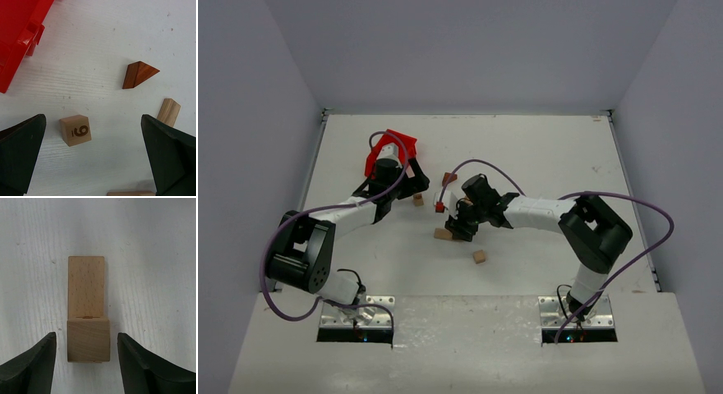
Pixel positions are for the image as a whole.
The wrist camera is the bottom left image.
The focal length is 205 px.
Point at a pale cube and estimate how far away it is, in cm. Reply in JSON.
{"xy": [88, 339], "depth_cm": 14.1}
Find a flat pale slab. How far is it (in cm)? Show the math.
Location: (86, 283)
Endpoints: (88, 256), (88, 362)
Size in the image = 362 - 256 = 106 px
Real size: about 8.4 cm
Distance = focal length * real size / size in the image = 205 * 8.4 / 106 = 16.2 cm
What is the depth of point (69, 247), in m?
0.182
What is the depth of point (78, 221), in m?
0.180
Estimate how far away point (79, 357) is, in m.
0.141
